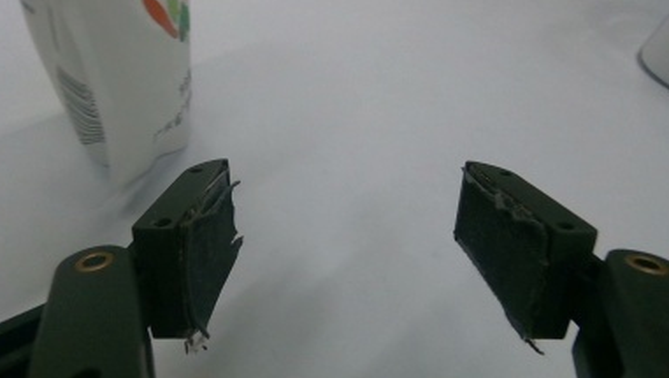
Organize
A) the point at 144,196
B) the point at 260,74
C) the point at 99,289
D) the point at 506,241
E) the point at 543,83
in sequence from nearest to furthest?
1. the point at 99,289
2. the point at 506,241
3. the point at 144,196
4. the point at 260,74
5. the point at 543,83

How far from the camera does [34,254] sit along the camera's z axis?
0.125 meters

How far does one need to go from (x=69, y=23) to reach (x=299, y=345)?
111mm

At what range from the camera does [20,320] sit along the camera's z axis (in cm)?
6.3

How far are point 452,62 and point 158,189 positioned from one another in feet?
0.620

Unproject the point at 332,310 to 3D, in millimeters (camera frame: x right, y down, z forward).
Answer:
(-1, 41, 129)

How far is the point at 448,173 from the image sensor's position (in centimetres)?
17.9

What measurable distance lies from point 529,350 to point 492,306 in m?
0.018

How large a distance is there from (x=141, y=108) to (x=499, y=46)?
0.236 meters

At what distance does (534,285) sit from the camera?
0.077 meters

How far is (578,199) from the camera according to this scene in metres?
0.181

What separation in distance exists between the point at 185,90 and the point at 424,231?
110 millimetres

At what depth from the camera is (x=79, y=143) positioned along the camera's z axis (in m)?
0.159

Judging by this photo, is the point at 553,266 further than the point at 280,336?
No

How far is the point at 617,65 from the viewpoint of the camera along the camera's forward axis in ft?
0.888

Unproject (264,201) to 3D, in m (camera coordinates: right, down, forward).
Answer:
(-0.029, 0.005, 0.154)

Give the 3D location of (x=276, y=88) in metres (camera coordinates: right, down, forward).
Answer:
(-0.031, -0.053, 0.201)

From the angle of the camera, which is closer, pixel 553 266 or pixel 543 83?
pixel 553 266

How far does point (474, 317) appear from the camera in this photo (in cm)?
13.5

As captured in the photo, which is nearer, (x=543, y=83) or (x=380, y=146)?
(x=380, y=146)

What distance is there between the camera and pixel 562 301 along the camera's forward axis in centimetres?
7.6

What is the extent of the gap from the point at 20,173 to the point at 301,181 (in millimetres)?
111

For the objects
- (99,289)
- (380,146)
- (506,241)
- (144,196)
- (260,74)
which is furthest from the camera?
(260,74)
